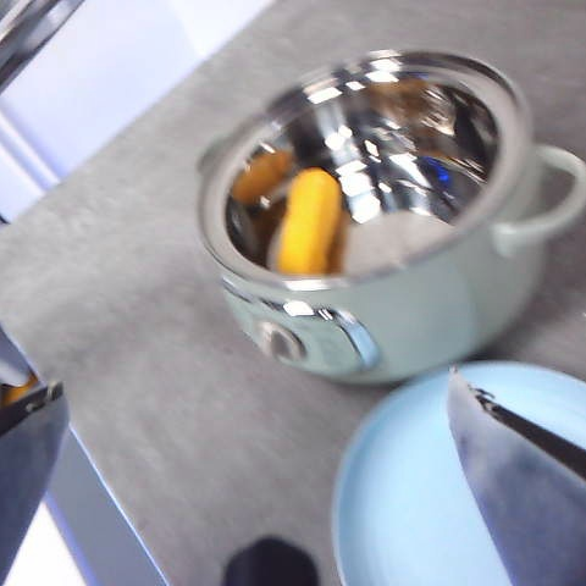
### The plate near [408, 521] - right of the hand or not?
Yes

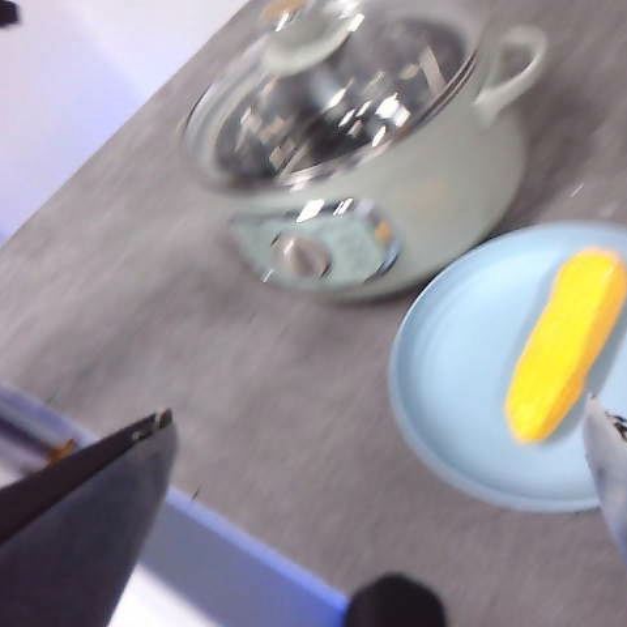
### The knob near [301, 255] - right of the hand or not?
No

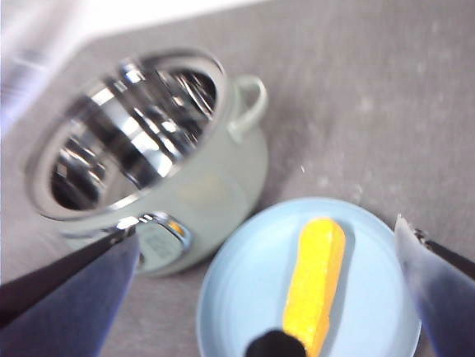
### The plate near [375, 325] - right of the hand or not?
Yes

